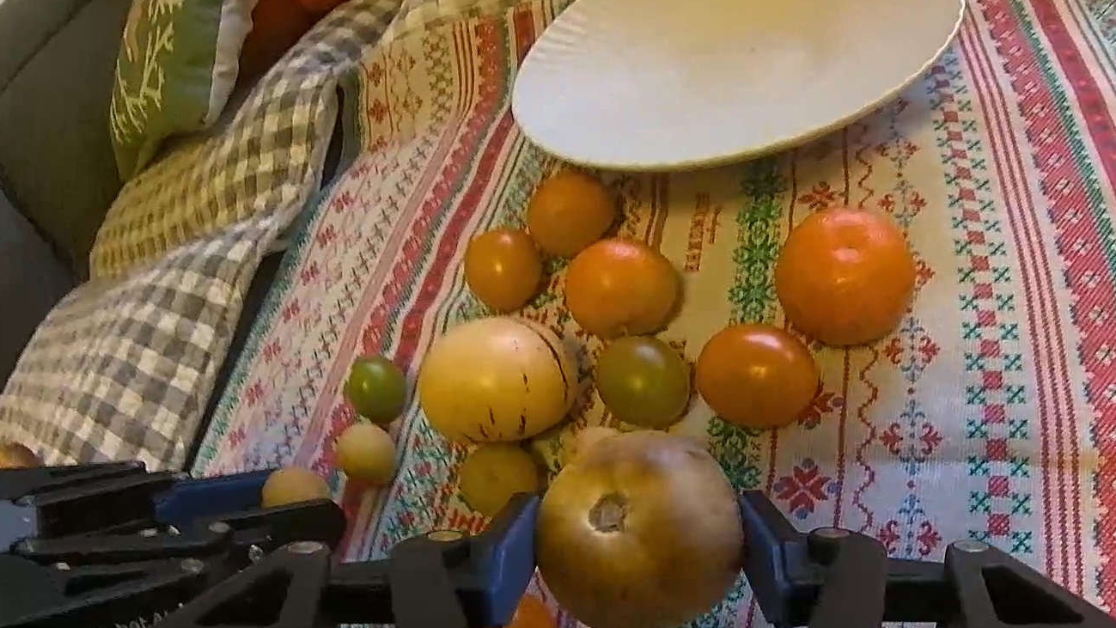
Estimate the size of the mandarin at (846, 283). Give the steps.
Real size: about 4.2 cm
Edges: (828, 210), (861, 342)
Size in pixels = sqrt((861 - 828)^2 + (342 - 210)^2) = 136 px
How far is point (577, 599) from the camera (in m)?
0.118
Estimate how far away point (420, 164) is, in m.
0.383
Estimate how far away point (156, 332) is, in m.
0.339
